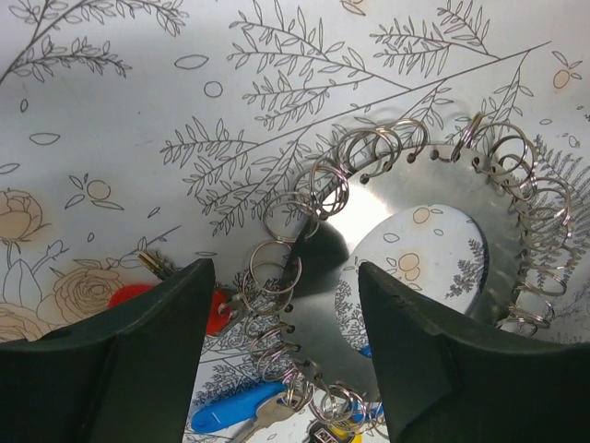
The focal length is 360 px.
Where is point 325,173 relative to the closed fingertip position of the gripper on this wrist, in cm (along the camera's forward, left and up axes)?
(0.1, -1.7, 3.9)

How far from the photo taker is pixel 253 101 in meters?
0.133

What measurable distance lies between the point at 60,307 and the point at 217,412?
0.277ft

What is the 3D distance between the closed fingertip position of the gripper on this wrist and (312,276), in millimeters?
20

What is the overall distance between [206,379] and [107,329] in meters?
0.105

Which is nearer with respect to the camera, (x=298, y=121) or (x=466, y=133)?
(x=298, y=121)

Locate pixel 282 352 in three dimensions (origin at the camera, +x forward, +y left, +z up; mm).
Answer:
(175, 3, -62)

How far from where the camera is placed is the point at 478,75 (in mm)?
152

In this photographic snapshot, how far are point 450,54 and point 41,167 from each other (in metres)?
0.161

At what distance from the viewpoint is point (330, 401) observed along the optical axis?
19.3 centimetres

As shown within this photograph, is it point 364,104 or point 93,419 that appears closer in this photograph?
point 93,419

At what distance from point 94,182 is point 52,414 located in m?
0.093

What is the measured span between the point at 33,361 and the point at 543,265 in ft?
0.771

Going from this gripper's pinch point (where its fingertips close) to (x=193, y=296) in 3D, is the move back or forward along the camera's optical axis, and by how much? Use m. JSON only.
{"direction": "back", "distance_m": 0.026}

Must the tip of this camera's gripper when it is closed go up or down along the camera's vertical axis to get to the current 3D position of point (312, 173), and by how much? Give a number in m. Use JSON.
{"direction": "up", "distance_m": 0.038}

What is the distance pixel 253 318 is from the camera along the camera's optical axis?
16.5cm

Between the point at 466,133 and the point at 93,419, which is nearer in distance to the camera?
the point at 93,419

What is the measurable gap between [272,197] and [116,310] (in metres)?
0.075

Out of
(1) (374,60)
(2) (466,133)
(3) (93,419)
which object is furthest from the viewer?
(2) (466,133)

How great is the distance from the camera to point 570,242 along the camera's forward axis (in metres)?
0.200

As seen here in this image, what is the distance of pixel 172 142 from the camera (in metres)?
0.131

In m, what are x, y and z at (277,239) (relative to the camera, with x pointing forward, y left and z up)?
(0.154, 0.005, -0.006)

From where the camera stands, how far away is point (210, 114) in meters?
0.131

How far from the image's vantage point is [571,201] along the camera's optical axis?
0.622 ft

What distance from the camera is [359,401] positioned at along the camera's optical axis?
197 mm

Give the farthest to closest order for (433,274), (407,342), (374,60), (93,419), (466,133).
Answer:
(433,274) → (466,133) → (374,60) → (407,342) → (93,419)

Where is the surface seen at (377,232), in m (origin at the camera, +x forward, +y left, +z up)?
(0.166, -0.041, -0.003)
